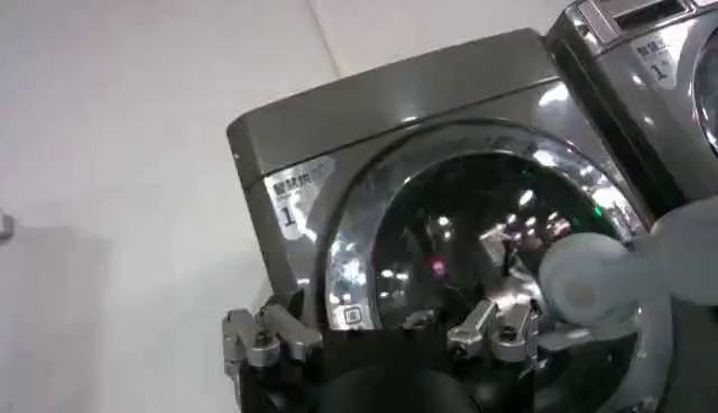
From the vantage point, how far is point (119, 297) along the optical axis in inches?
49.70

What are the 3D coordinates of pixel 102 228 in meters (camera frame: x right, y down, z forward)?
(-0.934, 0.062, 1.333)

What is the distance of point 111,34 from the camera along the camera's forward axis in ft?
5.25

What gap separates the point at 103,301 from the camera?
1256 mm

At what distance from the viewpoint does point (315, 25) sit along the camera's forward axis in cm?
166.8

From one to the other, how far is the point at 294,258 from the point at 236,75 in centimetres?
123.7

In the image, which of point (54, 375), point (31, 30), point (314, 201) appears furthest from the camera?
point (31, 30)

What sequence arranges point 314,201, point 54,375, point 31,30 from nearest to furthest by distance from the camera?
point 314,201
point 54,375
point 31,30

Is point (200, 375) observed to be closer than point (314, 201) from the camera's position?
No

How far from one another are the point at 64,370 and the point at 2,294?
35.2 centimetres

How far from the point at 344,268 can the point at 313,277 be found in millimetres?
67

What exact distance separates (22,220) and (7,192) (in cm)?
13.5

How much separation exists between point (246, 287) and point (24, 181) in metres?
0.94

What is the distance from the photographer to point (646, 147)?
2.361ft

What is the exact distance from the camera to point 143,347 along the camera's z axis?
1218 millimetres

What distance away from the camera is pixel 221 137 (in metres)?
1.47

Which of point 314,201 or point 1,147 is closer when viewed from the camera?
point 314,201

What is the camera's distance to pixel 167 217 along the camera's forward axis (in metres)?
1.36

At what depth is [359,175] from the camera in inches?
25.03

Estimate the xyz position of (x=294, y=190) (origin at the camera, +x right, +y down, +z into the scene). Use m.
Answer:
(-0.112, -0.036, 0.634)

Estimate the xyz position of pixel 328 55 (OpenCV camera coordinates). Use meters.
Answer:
(-0.140, -0.683, 1.621)

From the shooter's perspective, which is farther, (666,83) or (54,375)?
(54,375)

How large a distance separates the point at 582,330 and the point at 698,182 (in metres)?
0.53
